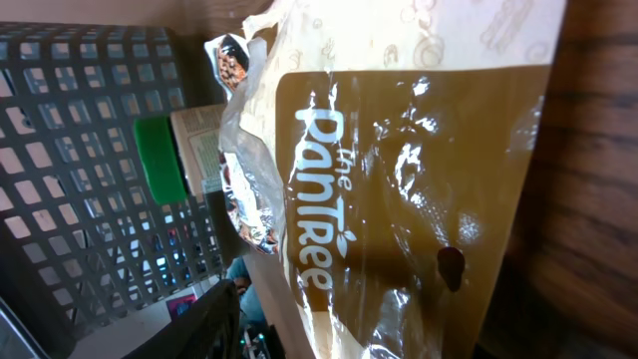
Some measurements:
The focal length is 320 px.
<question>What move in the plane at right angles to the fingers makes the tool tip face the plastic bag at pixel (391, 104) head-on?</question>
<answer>0.7 inches right / 2.2 inches up</answer>
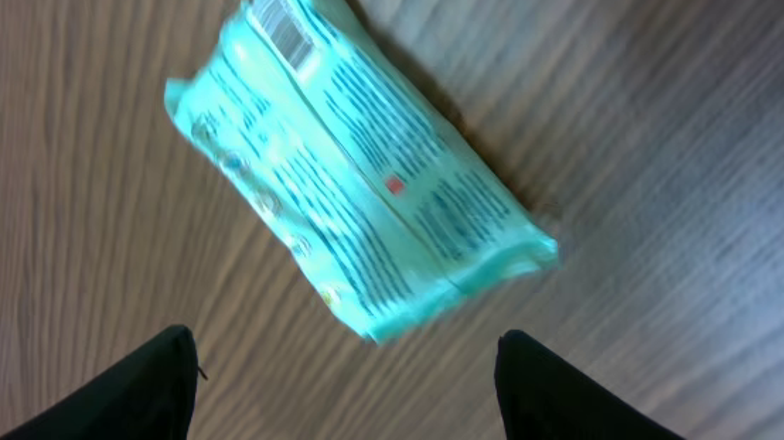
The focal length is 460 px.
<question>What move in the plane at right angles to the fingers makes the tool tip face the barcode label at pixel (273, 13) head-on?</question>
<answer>0.9 inches left / 2.4 inches up</answer>
